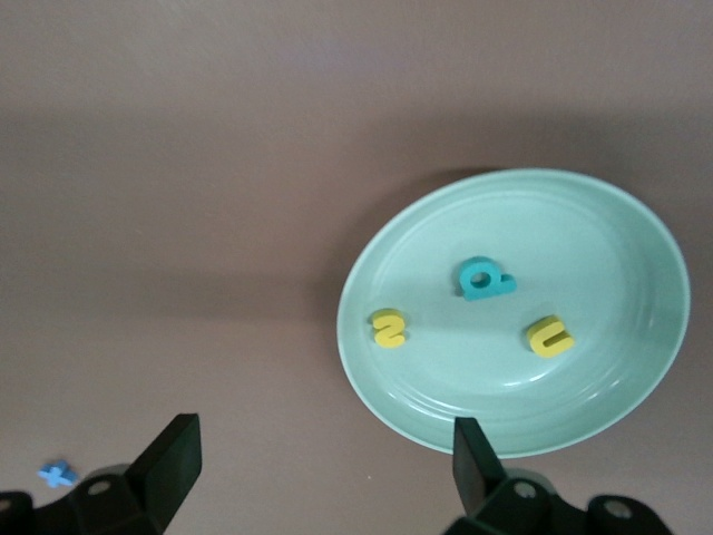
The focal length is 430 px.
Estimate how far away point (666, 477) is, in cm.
32.6
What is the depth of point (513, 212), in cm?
24.2
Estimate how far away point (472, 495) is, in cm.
12.2
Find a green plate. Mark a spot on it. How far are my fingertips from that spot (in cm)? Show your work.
Where the fingertips would meet: at (330, 426), depth ≈ 16.4 cm
Green plate: at (602, 246), depth ≈ 24.5 cm
Forward = object depth - fingertip depth = 24.5 - 16.4 = 8.1 cm
Right of the fingertips ≈ 15.0 cm
Down from the fingertips ≈ -7.3 cm
Straight-line distance = √(forward² + right² + down²) = √(8.1² + 15.0² + (-7.3)²) = 18.5 cm
